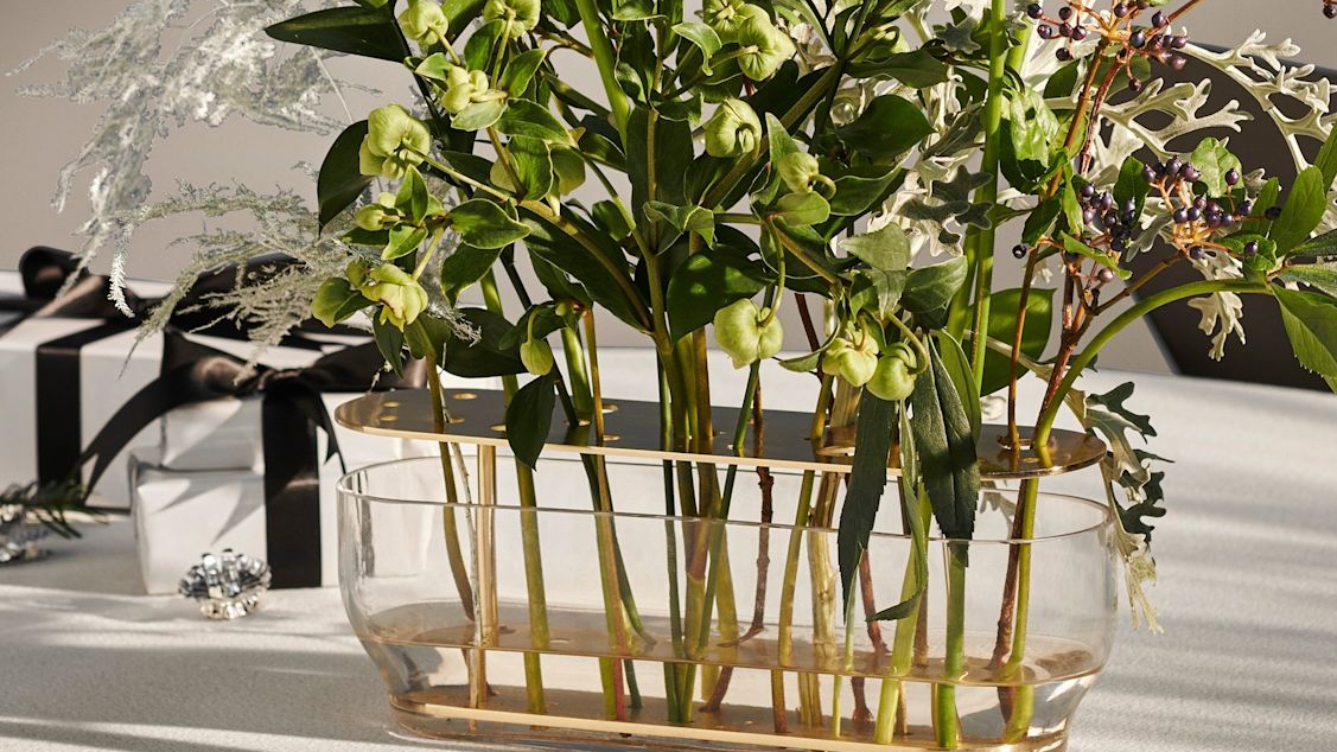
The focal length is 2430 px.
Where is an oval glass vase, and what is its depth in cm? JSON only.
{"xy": [720, 619], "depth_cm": 112.8}
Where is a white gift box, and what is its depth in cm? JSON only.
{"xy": [237, 504], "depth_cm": 144.7}
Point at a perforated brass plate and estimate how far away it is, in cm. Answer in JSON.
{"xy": [645, 433], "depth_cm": 114.7}
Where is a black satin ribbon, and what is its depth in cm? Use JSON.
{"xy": [278, 429], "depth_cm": 145.6}
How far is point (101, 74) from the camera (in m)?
1.131
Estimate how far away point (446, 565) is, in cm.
114.9
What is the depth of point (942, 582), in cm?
110.5
